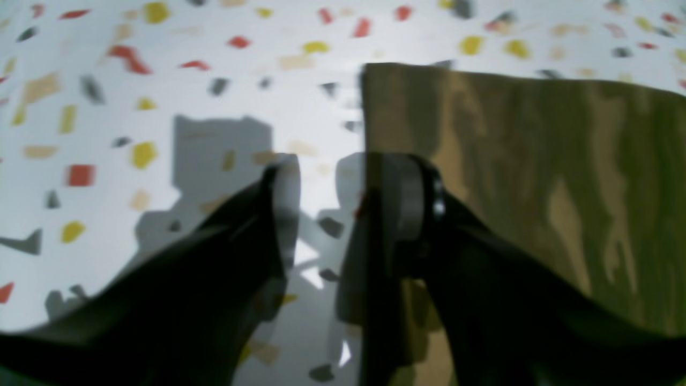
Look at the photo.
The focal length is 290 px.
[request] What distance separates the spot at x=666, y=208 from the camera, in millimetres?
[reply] It's roughly 149 millimetres from the lens.
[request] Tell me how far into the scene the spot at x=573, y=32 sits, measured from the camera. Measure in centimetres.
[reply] Its depth is about 17.2 centimetres.
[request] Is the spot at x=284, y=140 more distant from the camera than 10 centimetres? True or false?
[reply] True
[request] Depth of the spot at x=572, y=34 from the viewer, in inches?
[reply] Close to 6.8 inches.
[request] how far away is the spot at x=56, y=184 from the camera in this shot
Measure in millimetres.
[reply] 121 millimetres or so.
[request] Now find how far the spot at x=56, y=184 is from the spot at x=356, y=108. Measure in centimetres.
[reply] They're about 13.6 centimetres apart.
